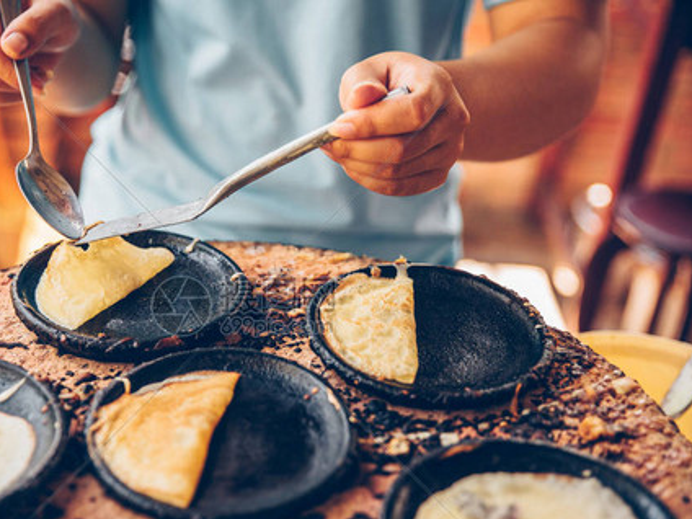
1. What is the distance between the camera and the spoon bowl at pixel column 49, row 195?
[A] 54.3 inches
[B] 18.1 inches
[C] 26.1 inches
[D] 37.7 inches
C
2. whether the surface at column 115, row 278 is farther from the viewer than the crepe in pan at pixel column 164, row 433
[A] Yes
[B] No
A
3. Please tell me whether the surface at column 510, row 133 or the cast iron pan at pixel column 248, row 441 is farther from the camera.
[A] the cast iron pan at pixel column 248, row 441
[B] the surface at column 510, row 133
B
